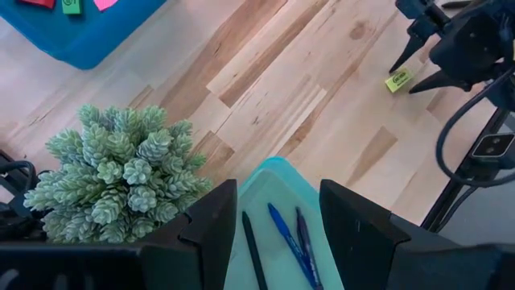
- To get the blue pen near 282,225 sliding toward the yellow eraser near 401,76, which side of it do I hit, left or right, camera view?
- Left.
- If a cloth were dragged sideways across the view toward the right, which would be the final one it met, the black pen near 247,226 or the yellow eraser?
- The yellow eraser.
